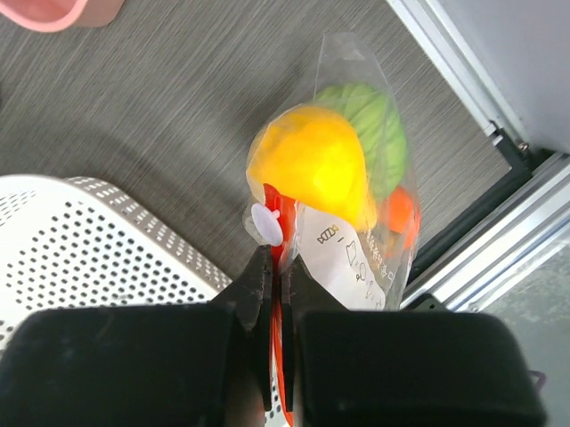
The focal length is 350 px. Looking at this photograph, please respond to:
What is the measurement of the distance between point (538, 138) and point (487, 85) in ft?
0.329

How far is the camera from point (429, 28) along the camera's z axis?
31.1 cm

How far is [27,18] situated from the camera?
20.6 centimetres

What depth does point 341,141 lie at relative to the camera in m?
0.200

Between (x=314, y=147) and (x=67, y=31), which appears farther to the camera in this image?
(x=67, y=31)

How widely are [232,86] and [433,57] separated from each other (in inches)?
7.35

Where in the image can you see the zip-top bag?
(352, 191)

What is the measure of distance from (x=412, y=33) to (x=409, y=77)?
0.123 ft

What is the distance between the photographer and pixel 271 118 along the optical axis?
1.063ft

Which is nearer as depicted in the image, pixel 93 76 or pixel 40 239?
pixel 93 76

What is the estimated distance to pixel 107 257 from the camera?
0.358 m

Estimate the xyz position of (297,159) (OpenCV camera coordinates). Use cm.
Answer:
(0.6, -2.9, 19.2)

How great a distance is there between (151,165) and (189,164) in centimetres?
3.5

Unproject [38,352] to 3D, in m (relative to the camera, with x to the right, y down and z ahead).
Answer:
(-0.023, 0.013, 0.032)

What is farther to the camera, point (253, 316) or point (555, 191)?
point (555, 191)

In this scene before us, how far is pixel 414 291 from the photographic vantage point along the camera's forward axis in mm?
420

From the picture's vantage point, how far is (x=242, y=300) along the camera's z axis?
0.088 meters

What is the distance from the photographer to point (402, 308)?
0.422 metres
